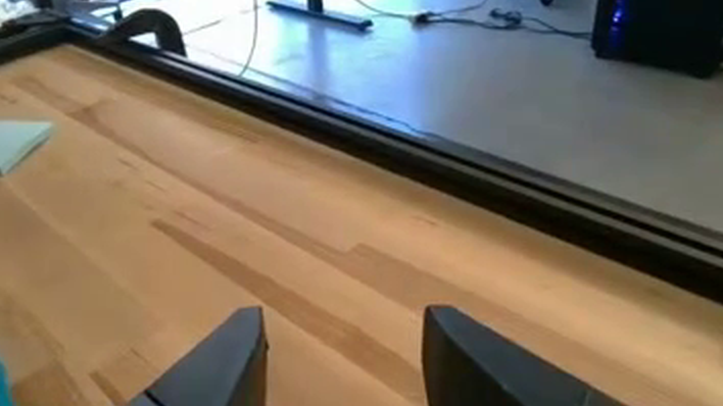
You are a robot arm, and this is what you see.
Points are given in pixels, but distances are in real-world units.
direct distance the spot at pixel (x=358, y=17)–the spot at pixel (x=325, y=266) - 3.15 m
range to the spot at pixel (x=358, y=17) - 3.37 m
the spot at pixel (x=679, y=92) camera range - 2.52 m
